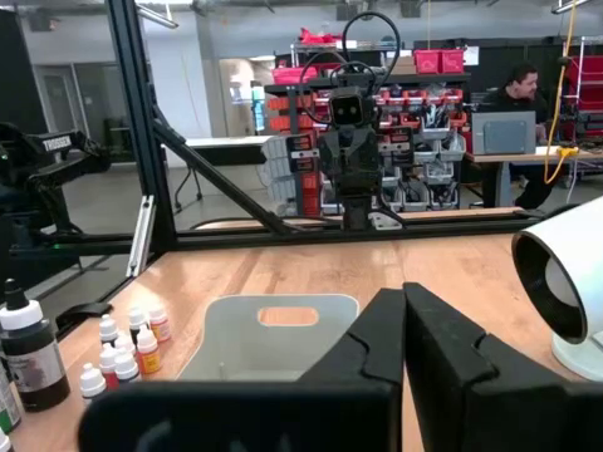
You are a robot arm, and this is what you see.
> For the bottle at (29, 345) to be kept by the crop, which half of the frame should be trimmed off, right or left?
Right.
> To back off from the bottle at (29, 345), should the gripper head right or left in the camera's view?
Right.
